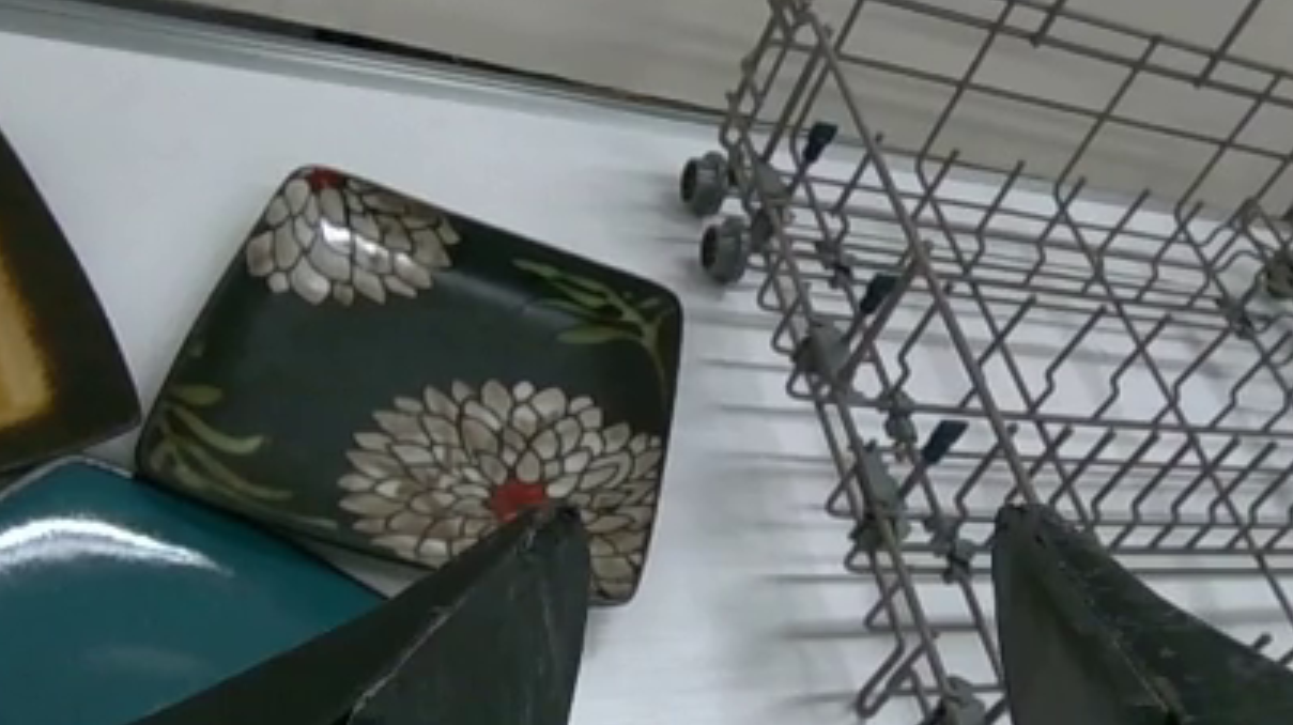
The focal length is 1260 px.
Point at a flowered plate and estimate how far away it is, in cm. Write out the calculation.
Location: (399, 370)
Endpoints: (206, 312), (659, 474)
Span in the image = sqrt((659 - 206)**2 + (474 - 312)**2) = 481 px
True span ~ 19.1 cm
Distance = focal length * true span / span in the image = 1260 * 19.1 / 481 = 50.0 cm
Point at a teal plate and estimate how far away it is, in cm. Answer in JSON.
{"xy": [88, 601], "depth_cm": 39.7}
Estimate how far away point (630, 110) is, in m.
0.74
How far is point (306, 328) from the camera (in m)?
0.52
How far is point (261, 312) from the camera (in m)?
0.51
